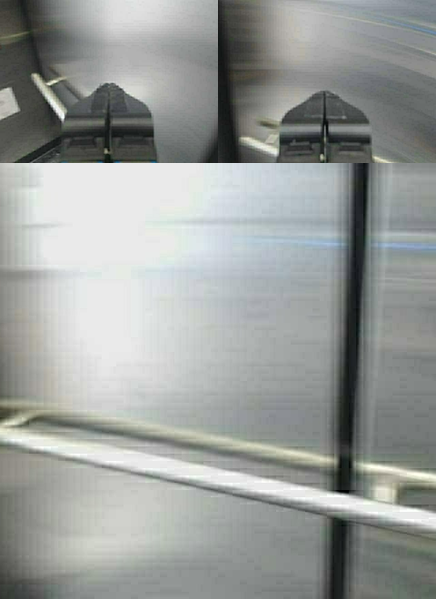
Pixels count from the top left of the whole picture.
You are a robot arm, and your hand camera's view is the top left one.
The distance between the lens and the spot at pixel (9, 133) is 97.3 cm.
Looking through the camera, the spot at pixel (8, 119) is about 92.4 cm away.
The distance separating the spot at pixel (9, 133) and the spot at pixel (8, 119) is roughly 8.9 cm.
